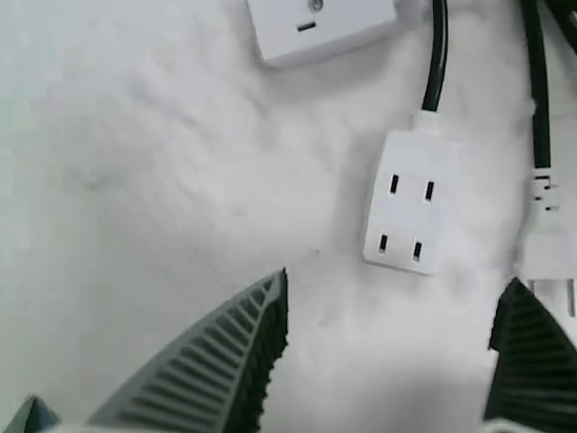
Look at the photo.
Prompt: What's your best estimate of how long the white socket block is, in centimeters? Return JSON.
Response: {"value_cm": 5.7}

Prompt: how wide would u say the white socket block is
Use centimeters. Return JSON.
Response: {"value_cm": 2.4}

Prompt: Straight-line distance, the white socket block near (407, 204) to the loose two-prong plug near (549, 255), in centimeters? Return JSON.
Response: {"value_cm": 5.5}

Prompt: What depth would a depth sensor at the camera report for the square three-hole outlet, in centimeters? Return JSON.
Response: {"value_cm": 16.6}

